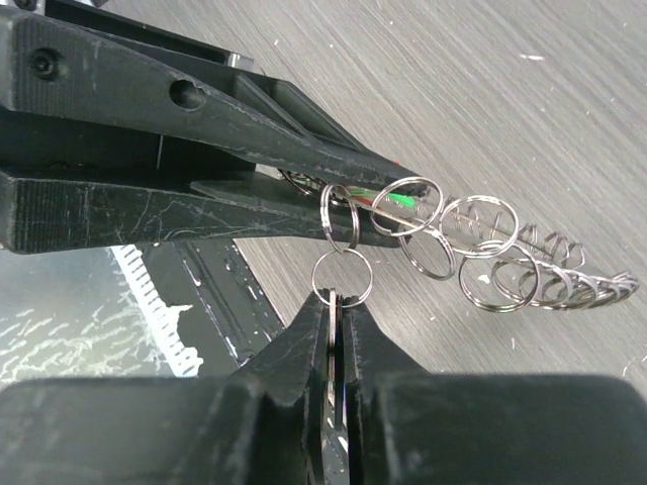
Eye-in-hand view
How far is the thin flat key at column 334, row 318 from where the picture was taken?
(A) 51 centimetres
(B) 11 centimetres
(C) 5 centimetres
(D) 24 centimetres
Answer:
B
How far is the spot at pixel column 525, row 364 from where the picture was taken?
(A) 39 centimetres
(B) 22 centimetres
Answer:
A
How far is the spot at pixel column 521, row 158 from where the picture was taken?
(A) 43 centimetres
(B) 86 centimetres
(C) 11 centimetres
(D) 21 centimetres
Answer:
A
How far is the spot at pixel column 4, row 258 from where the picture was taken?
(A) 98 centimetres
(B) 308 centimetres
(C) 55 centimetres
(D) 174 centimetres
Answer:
C
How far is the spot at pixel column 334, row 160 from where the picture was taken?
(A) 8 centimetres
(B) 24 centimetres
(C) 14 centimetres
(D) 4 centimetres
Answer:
C
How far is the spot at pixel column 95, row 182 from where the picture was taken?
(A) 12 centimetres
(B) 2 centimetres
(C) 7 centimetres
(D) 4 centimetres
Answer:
A
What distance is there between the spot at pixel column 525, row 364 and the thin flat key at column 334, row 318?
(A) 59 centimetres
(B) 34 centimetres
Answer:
B
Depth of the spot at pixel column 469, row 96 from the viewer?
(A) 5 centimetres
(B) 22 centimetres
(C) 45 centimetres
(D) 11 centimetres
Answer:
C
